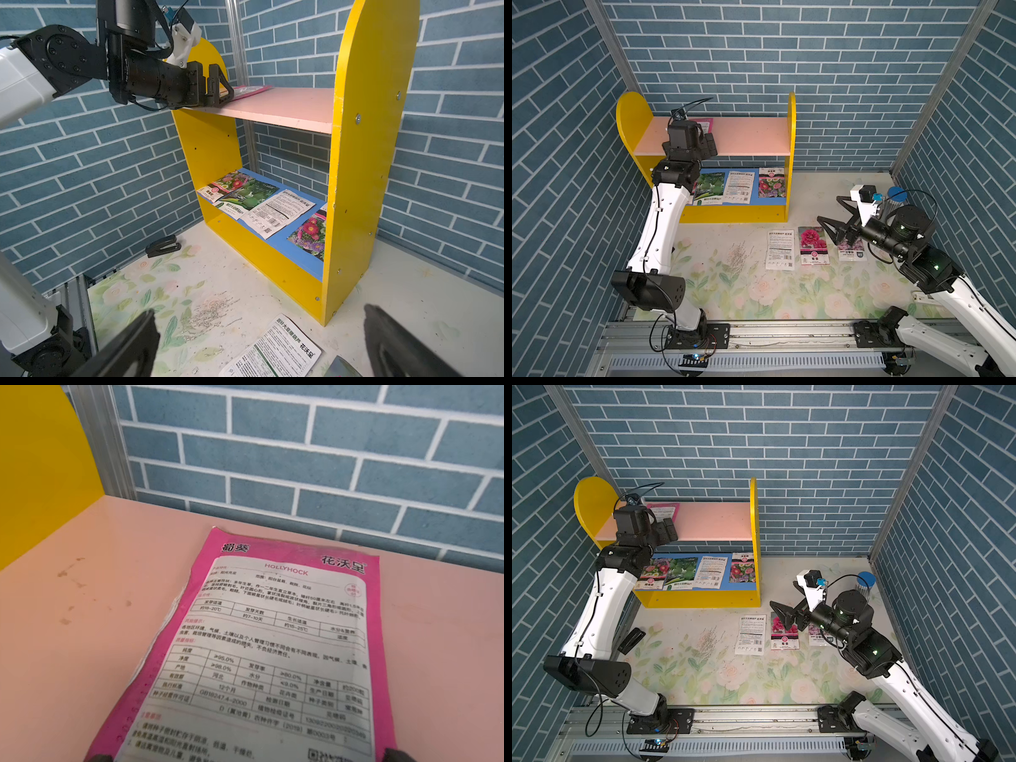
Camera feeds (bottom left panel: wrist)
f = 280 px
Query: side-to-side offset of the pink seed bag located at <271, 660> from fingertips
Result: 0.012 m to the right
Query: Let me know the depth of the pink seed bag located at <271, 660>.
a. 0.234 m
b. 0.131 m
Result: b. 0.131 m
